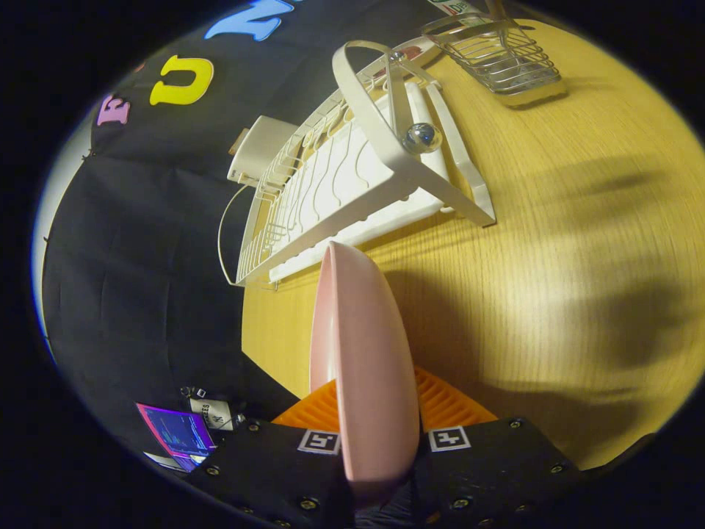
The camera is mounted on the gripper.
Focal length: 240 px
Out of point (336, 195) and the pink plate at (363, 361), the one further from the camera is point (336, 195).
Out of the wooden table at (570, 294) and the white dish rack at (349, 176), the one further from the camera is the white dish rack.
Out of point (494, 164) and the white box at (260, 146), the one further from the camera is the white box at (260, 146).
